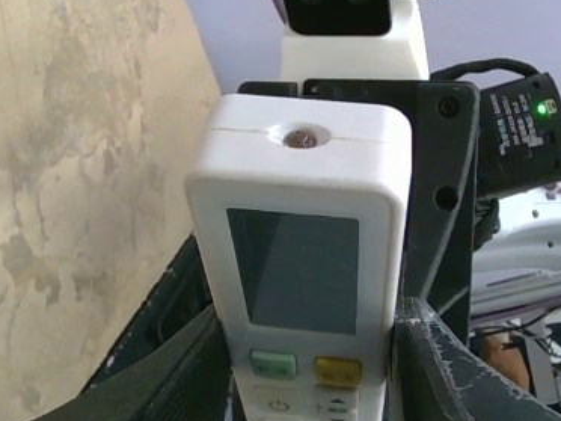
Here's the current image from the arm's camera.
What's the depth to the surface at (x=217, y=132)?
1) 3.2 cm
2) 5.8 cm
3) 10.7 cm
3
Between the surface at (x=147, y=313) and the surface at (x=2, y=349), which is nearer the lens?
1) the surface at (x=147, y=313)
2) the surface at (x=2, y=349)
2
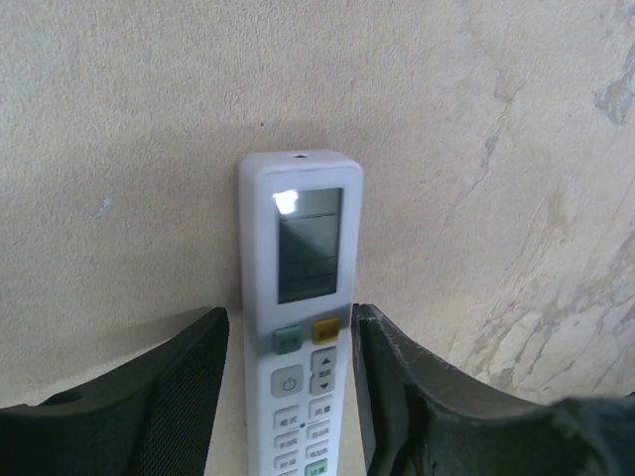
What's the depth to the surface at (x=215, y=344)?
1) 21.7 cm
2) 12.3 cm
2
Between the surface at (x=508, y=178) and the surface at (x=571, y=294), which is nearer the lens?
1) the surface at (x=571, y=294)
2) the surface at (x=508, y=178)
2
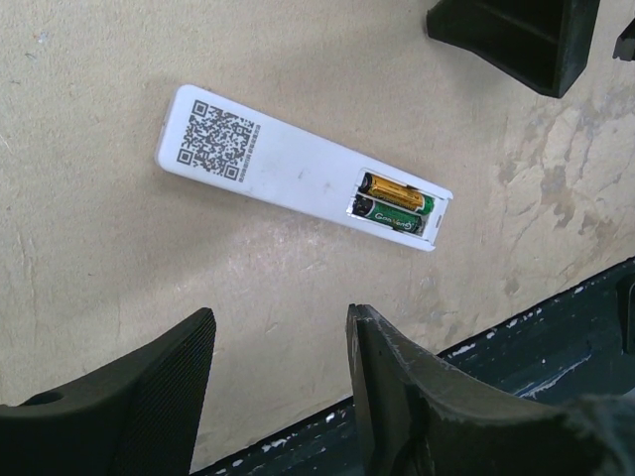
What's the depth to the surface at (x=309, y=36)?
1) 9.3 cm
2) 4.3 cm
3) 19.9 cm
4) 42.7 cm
3
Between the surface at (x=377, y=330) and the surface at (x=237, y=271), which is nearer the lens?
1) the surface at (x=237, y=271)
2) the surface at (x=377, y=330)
2
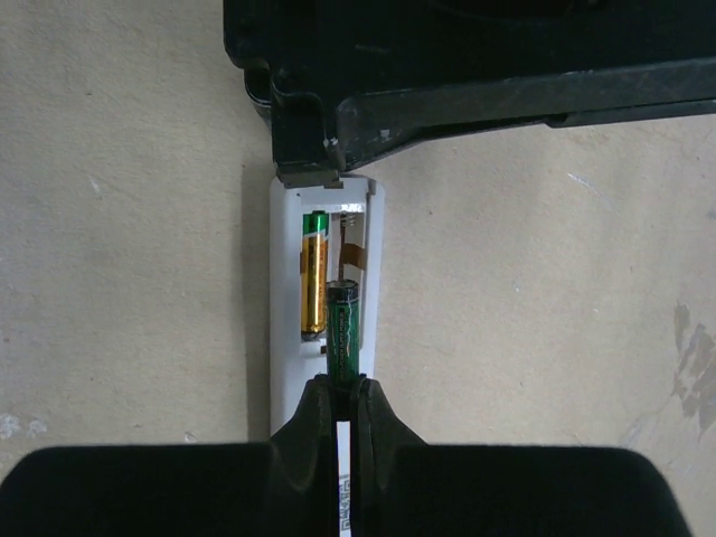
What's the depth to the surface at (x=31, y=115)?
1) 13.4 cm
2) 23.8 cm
1
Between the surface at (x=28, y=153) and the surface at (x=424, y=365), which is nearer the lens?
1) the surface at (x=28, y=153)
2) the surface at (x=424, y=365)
1
